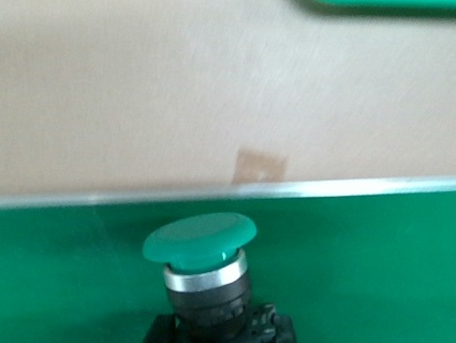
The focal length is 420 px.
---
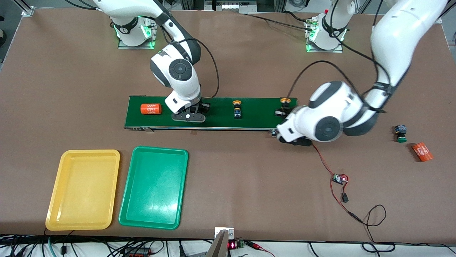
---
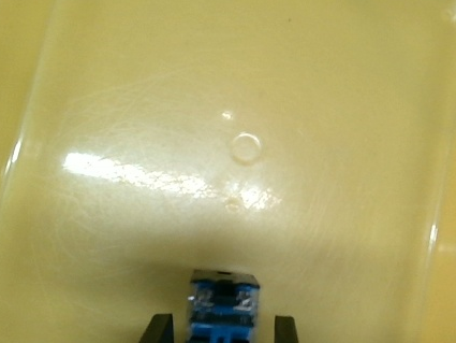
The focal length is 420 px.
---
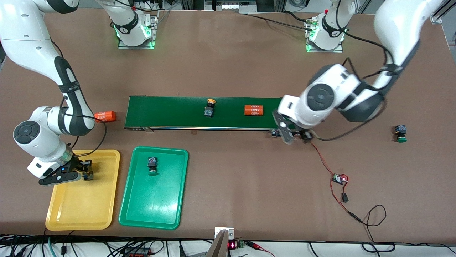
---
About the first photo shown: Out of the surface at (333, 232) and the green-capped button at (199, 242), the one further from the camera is the surface at (333, 232).
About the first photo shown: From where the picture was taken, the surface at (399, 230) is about 173mm away.
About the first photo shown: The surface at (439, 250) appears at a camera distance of 173mm.
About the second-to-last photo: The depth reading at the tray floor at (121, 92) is 209mm.
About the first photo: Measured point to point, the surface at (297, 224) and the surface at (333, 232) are 16mm apart.
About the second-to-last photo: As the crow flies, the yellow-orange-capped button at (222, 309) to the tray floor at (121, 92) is 115mm.
